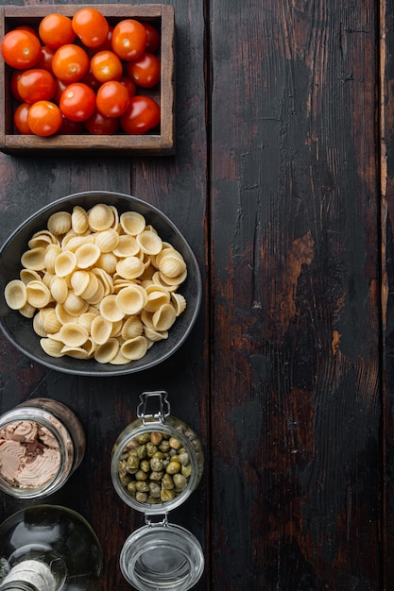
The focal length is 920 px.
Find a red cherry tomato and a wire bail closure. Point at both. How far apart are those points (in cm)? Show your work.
Red cherry tomato: pixel (128, 40), depth ≈ 66.0 cm
Wire bail closure: pixel (161, 402), depth ≈ 65.2 cm
Offset in the image plane ≈ 25.9 cm
Depth offset = 66.0 − 65.2 = 0.8 cm
Total distance = √(offset in the image plane² + depth offset²) = √(25.9² + 0.8²) = 25.9 cm
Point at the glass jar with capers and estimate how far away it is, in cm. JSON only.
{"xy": [156, 460], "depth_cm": 63.5}
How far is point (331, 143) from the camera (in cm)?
70.2
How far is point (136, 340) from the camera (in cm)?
66.1
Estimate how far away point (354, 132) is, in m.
0.702
